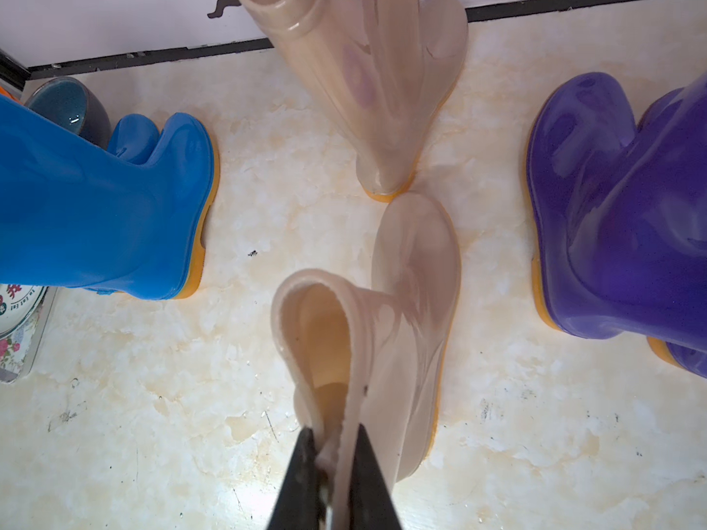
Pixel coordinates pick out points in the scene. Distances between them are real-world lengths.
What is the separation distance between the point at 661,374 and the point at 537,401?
0.351 feet

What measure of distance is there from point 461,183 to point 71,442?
23.11 inches

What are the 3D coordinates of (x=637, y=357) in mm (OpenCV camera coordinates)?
(262, 79, 321)

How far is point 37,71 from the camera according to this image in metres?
0.592

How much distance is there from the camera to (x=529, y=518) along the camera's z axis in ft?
1.026

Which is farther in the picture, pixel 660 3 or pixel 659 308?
pixel 660 3

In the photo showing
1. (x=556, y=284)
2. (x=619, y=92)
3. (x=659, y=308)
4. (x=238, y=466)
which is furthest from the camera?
(x=238, y=466)

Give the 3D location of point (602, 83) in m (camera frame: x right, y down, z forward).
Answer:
(0.239, -0.164, 0.329)

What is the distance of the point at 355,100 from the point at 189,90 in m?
0.409

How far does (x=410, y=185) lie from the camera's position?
1.281 feet

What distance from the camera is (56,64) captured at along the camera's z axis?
582 mm

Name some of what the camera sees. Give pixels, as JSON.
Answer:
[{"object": "held beige boot", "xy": [388, 333]}]

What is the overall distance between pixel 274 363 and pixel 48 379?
347 millimetres

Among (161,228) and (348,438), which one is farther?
(161,228)

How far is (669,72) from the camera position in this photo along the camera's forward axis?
36.5 centimetres

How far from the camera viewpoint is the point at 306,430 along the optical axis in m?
0.090

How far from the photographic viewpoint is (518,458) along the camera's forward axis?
32.3 cm

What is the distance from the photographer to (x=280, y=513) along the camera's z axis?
0.065 m
